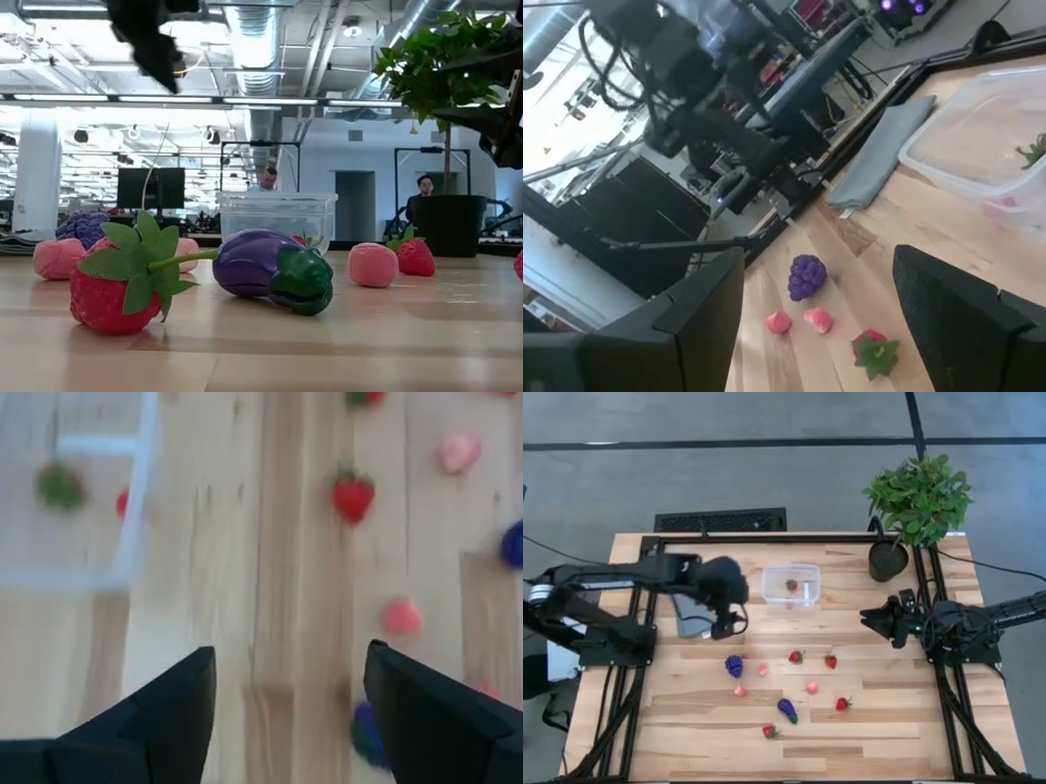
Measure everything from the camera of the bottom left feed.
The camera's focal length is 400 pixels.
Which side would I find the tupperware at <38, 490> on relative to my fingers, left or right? left
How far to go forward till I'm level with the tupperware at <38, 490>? ~9.1 inches
